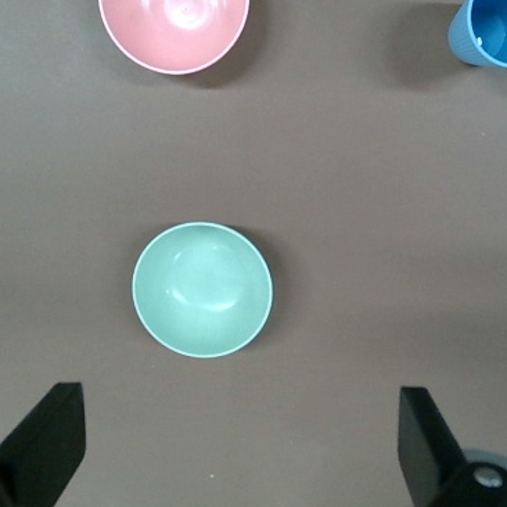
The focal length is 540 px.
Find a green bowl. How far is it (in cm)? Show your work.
Pixel: (202, 283)
Opposite edges: (132, 289), (272, 289)
Span in pixels = 272 - 132 = 140 px
Actual span ≈ 13.7 cm
Depth = focal length * actual span / span in pixels = 540 * 13.7 / 140 = 52.8 cm
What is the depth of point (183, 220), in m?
0.56
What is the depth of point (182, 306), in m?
0.56
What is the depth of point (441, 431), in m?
0.12
